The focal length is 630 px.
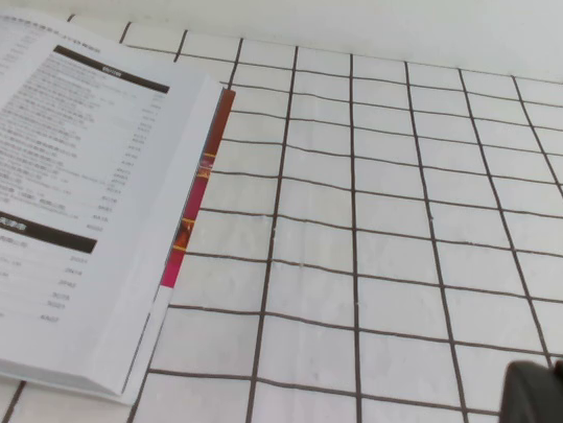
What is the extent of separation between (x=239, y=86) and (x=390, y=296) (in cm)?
24.0

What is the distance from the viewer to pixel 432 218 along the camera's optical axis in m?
0.394

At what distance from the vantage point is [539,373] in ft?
0.328

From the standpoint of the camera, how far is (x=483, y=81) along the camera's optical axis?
0.556m

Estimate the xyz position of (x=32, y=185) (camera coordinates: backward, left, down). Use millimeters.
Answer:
(-337, 131, -14)

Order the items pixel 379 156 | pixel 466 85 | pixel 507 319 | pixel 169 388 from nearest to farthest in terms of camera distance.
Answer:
pixel 169 388, pixel 507 319, pixel 379 156, pixel 466 85

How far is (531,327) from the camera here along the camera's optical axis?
1.077 ft

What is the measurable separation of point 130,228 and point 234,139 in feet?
0.414

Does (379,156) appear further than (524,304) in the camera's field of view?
Yes

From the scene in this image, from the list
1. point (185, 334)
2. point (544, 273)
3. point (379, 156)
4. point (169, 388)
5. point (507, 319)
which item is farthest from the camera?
point (379, 156)

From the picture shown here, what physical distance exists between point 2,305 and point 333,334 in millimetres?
154

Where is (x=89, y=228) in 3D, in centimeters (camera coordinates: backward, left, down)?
(-33.4, 10.1, 0.9)

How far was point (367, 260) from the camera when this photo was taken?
1.166ft

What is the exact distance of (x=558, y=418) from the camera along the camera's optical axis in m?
0.089

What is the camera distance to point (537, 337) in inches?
12.73

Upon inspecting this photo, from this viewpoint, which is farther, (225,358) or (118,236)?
(118,236)

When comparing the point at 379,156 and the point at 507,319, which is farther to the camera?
the point at 379,156

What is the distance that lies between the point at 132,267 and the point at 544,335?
218mm

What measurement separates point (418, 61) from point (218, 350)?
37.4 cm

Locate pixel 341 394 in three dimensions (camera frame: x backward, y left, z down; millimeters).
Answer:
(-281, -27, 83)

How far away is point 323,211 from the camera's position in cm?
38.8

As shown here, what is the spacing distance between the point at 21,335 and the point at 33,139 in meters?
0.133

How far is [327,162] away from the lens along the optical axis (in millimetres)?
432
